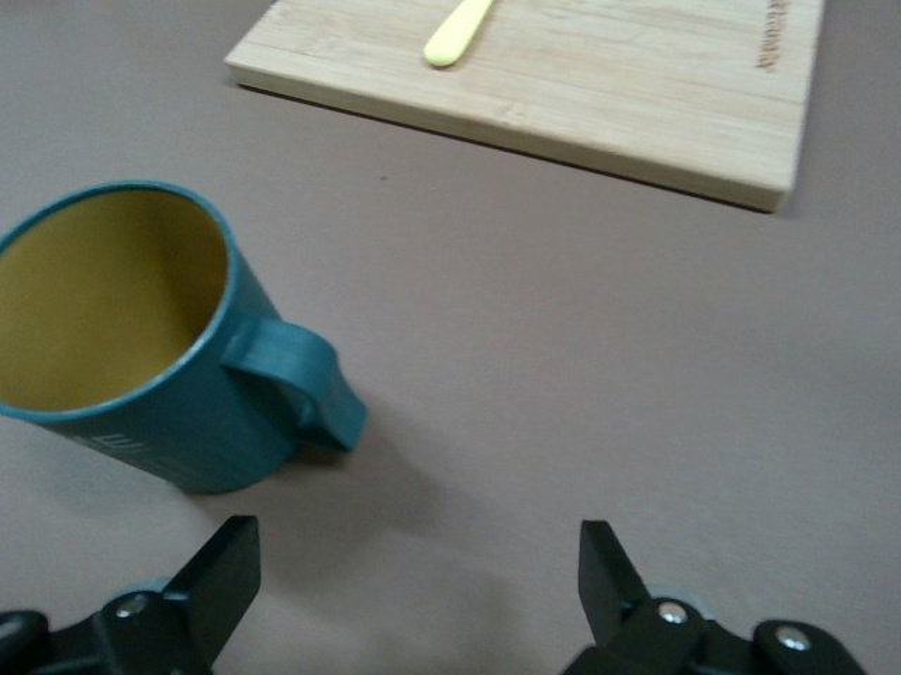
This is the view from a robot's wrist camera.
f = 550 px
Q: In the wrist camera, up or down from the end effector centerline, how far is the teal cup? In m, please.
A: up by 0.054 metres
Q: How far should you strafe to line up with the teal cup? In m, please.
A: left by 0.115 metres
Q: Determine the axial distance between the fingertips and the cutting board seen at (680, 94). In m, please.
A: 0.148 metres
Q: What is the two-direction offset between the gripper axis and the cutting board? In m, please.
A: right by 0.133 metres; up by 0.186 metres
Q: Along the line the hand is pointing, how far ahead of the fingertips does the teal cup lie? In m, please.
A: 0.063 metres
